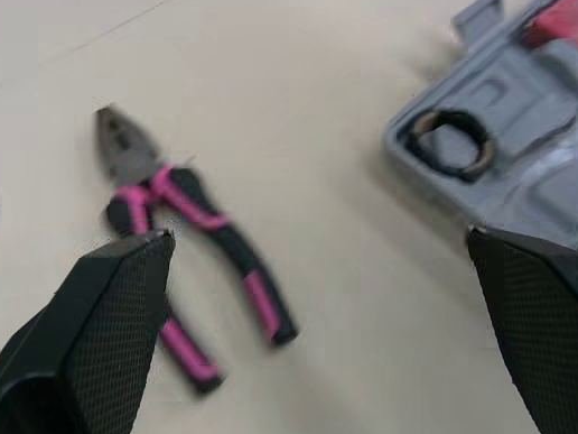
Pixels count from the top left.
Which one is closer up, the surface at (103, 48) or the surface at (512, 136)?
the surface at (512, 136)
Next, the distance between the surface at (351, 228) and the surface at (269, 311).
58 millimeters
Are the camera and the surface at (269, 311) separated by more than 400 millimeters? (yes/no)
no
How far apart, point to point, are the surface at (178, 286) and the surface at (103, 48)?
178 millimeters
